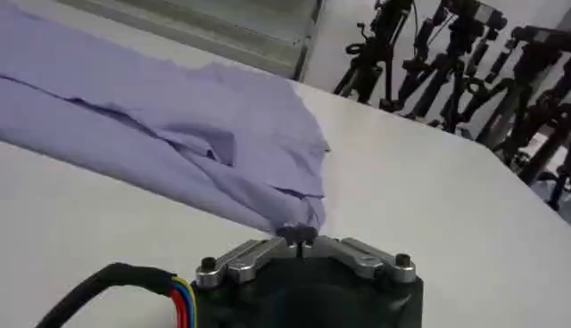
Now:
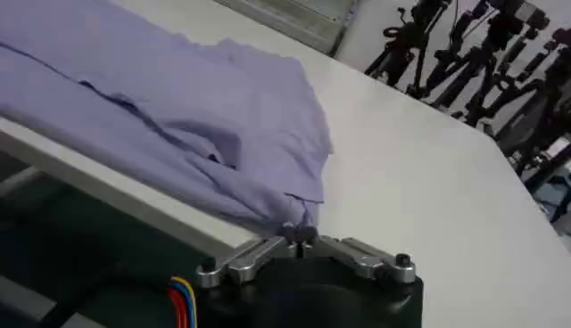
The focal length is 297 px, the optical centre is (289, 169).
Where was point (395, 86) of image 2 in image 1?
[368, 102]
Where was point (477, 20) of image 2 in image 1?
[439, 27]
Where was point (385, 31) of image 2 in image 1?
[348, 49]
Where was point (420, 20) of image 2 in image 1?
[382, 33]
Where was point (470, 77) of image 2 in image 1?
[441, 85]
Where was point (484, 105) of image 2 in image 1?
[459, 110]
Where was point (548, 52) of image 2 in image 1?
[510, 50]
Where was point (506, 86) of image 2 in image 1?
[476, 88]
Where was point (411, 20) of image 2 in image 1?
[372, 34]
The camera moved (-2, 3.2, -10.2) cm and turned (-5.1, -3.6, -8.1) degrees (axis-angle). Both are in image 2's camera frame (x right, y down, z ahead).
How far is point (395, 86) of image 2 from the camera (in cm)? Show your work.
Same point in image 1: (368, 102)
Lens distortion: small
With the camera's turn undone = (368, 102) rotated by (5.1, 3.6, 8.1) degrees = (401, 86)
Disparity in x = 401 − 395 = 6 px, too small to triangulate
Depth by eye ≈ 113.0 cm
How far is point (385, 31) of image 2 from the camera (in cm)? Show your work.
Same point in image 1: (348, 49)
Lens distortion: small
With the camera's turn undone = (348, 49) rotated by (5.1, 3.6, 8.1) degrees = (390, 26)
Disparity in x = 390 − 385 = 5 px, too small to triangulate
Depth by eye ≈ 126.7 cm
